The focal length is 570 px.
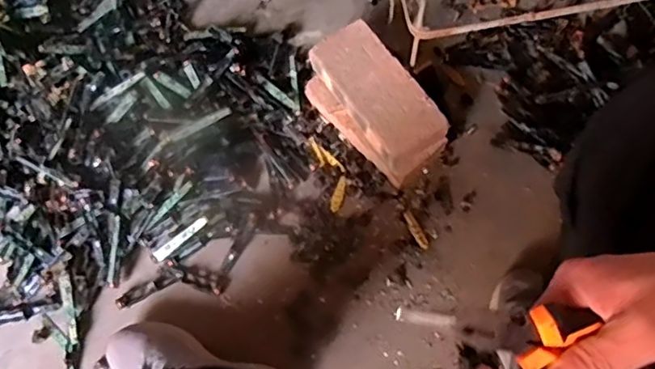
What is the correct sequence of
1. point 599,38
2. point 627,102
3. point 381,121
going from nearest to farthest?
point 627,102 → point 381,121 → point 599,38

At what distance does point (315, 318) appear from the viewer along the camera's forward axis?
818mm

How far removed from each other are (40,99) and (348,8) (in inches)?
20.28

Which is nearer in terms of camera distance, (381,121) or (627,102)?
(627,102)

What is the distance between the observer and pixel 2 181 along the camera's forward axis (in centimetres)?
86.3

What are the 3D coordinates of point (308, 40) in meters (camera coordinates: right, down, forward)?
(-0.032, -0.242, 0.964)

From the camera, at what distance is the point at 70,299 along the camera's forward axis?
2.679ft

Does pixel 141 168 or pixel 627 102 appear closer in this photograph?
pixel 627 102

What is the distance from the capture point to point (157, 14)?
95.3cm

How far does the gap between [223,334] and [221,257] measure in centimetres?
11.0

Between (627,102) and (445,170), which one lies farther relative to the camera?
(445,170)

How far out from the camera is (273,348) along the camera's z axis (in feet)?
2.667

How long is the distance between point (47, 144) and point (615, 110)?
2.445 feet

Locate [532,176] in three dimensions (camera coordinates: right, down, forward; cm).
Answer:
(30.7, -1.2, 86.1)

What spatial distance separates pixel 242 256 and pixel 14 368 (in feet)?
1.141

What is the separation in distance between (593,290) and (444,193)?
57.0cm

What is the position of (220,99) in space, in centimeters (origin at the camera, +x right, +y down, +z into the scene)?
(-16.3, -12.9, 87.5)

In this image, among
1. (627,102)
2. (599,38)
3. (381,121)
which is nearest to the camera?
(627,102)

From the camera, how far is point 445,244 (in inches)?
33.21

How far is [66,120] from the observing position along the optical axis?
853 millimetres

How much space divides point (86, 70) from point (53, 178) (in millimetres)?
187

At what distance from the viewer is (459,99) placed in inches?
35.92

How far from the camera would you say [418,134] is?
0.798 metres
